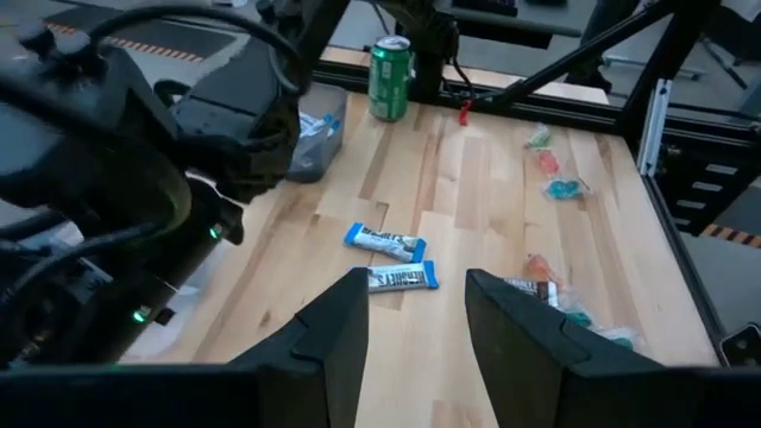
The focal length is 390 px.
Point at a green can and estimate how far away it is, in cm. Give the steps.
Location: (389, 54)
Edge pixels: (386, 120), (392, 36)
Apparent size = sqrt((392 - 386)^2 + (120 - 36)^2) = 84 px
True size ≈ 12.7 cm
Depth = focal length * true size / apparent size = 390 * 12.7 / 84 = 59.0 cm
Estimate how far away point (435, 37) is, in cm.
58.2
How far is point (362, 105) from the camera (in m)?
0.682
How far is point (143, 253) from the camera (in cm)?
20.5
